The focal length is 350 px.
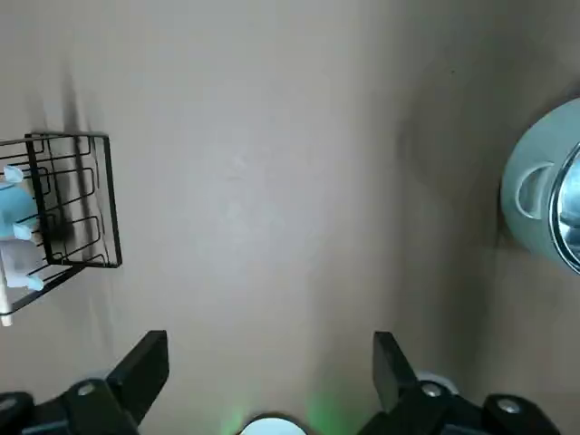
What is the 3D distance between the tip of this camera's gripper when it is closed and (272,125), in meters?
0.442

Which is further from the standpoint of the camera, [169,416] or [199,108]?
[169,416]

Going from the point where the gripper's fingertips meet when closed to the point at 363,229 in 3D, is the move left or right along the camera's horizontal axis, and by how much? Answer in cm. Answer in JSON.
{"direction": "right", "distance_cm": 12.8}

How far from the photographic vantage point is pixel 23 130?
576 mm

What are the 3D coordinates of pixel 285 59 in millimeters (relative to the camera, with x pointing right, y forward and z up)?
(-8, 522, 243)

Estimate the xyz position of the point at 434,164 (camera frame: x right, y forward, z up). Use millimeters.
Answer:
(224, 549, 91)

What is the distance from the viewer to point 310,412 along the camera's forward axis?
690mm

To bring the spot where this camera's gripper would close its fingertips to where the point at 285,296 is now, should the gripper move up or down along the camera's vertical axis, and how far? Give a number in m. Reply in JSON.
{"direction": "down", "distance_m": 0.082}

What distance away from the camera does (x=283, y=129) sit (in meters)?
0.549

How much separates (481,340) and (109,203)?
69.8 centimetres

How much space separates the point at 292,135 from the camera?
55.1 centimetres

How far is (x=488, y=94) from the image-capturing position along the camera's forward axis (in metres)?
0.517

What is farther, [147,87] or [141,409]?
[147,87]

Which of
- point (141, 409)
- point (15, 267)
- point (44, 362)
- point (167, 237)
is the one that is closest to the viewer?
point (141, 409)

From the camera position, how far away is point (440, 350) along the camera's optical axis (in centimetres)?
63.5

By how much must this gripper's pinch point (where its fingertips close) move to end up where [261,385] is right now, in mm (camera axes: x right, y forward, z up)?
(-50, 526, -267)

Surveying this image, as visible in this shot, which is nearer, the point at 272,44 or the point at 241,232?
the point at 272,44

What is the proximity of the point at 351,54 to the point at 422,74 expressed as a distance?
0.110 m

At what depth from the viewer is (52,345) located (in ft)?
2.261

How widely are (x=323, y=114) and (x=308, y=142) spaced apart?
48mm

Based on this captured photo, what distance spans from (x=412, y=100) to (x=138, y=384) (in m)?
0.529

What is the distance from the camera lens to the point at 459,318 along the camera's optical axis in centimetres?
61.7

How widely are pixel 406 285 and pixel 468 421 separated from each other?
0.540 m

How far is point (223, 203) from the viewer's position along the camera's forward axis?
23.14 inches

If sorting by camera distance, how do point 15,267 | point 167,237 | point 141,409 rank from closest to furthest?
point 141,409, point 15,267, point 167,237

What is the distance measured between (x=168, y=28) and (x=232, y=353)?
56.4cm

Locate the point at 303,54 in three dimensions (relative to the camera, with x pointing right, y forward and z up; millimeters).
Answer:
(17, 519, 249)
